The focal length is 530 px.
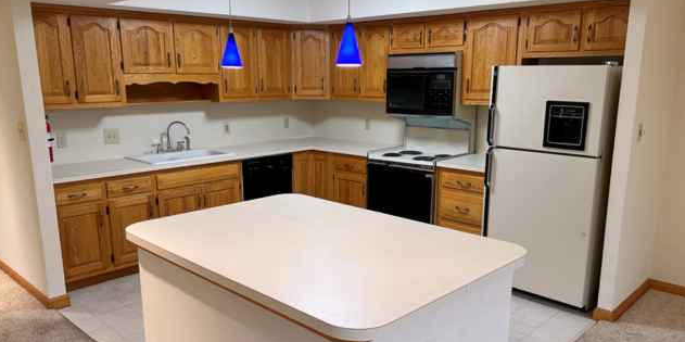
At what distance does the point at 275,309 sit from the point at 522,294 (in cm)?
257

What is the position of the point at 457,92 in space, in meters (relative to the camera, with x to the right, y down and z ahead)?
(0.92, -0.62, 4.27)

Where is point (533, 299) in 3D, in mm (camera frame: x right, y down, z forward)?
(1303, 875, 3578)

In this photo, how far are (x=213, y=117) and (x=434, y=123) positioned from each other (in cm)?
205

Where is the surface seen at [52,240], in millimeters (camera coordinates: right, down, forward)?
(-1859, 445, 3319)

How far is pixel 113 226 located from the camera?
3788 mm

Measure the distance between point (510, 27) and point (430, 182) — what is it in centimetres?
128

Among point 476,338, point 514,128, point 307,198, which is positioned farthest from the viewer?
point 514,128

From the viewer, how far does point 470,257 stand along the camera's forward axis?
191 cm

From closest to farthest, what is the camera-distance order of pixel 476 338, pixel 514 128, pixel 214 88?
1. pixel 476 338
2. pixel 514 128
3. pixel 214 88

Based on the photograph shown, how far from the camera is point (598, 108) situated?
306cm

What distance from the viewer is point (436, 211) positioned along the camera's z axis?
4.17m

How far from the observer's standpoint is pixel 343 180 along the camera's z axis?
488 centimetres

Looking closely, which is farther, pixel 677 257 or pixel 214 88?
pixel 214 88

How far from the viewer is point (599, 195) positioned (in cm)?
319

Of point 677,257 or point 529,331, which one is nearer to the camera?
point 529,331

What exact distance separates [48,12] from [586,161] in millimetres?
3600

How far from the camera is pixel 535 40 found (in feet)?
12.5

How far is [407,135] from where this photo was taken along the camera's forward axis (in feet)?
16.4

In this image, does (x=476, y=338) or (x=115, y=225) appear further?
(x=115, y=225)

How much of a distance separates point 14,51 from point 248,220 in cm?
185

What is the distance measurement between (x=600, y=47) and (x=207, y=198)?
3.05m

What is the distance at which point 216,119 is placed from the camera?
4979 millimetres
